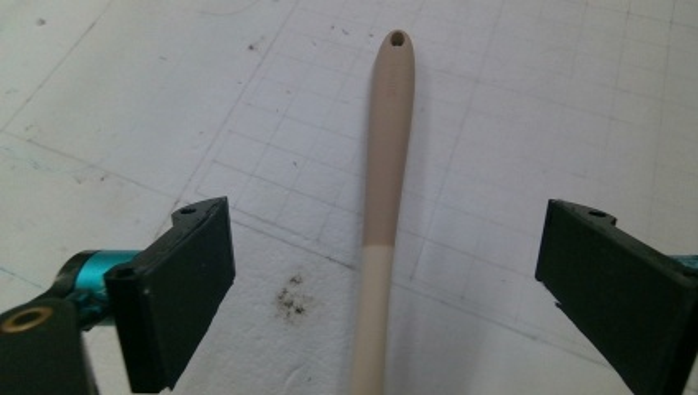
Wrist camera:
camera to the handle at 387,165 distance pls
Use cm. 17.5cm
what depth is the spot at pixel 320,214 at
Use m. 0.177m
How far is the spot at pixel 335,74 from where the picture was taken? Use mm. 210mm
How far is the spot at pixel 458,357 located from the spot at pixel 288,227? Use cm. 9.6cm
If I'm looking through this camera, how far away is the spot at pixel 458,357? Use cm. 14.9cm
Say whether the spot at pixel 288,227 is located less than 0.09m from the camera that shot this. nope
